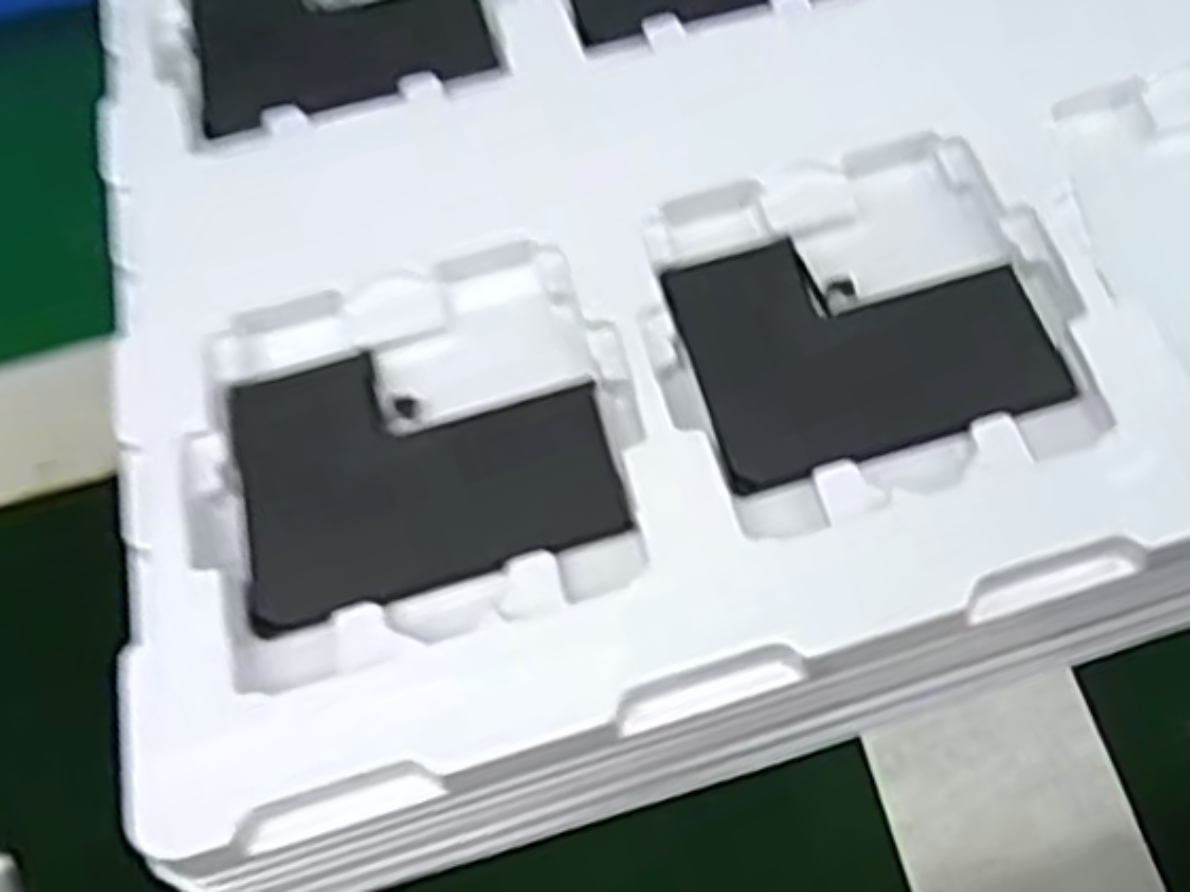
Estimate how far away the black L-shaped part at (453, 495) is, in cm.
27.0
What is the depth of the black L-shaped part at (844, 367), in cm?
28.3
